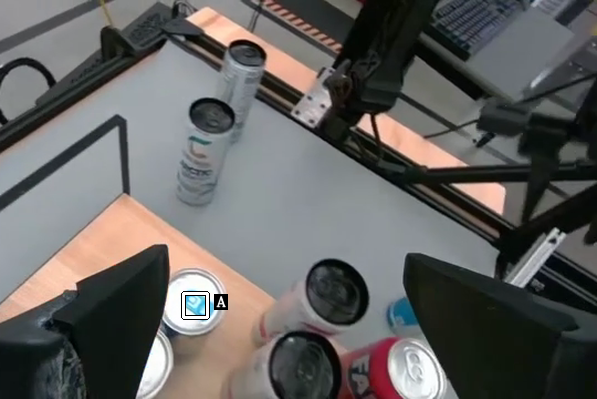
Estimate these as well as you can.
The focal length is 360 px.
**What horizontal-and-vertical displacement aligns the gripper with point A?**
5.3 centimetres left / 10.7 centimetres down

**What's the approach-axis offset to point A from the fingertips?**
~12.8 centimetres

